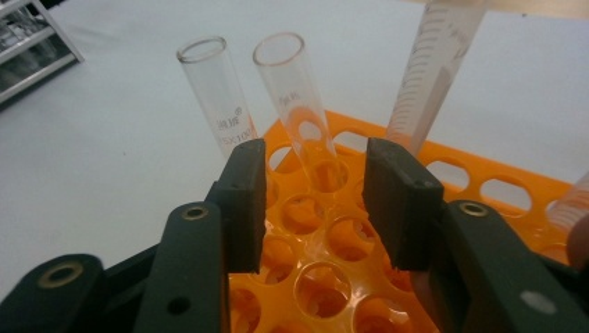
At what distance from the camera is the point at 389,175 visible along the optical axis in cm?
8.4

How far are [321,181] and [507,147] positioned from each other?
13.3cm

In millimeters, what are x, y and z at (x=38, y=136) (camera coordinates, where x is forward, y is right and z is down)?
(267, -228, -26)

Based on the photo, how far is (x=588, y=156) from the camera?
0.573 feet

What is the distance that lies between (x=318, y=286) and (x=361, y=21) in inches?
10.93

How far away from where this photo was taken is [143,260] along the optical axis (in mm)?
69

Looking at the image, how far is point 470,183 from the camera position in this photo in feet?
0.409

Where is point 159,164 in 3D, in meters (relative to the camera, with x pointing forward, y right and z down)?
(0.225, -0.101, -0.001)

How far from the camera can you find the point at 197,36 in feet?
1.100

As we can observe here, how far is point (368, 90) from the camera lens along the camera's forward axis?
0.785 ft

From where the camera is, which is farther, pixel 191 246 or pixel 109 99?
pixel 109 99

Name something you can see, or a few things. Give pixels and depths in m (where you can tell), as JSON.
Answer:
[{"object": "clear open-topped glass tube", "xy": [295, 90]}, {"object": "orange rack", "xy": [479, 188], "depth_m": 0.123}, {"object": "capped graduated tube", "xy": [434, 63], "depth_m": 0.096}]

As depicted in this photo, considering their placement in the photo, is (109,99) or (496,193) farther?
(109,99)

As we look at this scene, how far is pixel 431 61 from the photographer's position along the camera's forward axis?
0.316 ft

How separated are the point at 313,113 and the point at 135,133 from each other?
0.661 feet

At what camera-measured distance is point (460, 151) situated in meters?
0.134

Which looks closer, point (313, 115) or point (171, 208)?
point (313, 115)

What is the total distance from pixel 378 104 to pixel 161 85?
20.1cm
